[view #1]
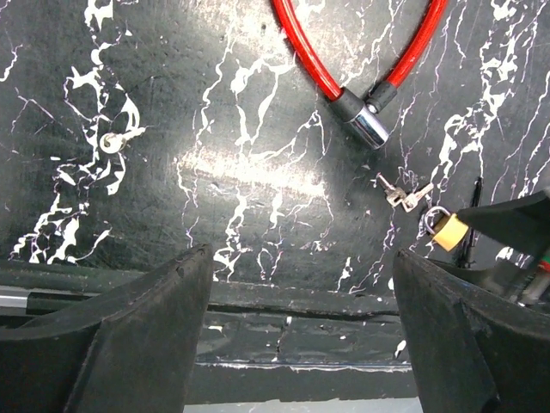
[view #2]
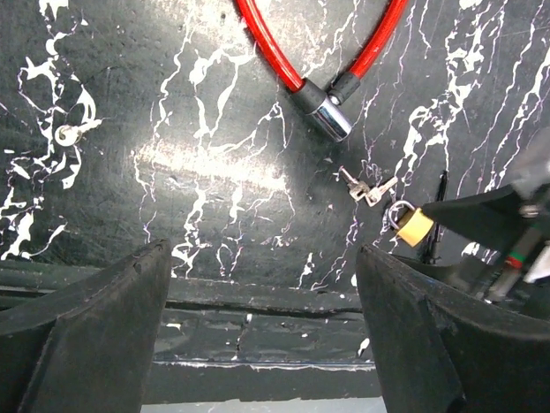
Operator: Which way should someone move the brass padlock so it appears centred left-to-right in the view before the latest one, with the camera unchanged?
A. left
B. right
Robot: A
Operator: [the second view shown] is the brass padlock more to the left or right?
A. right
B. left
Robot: A
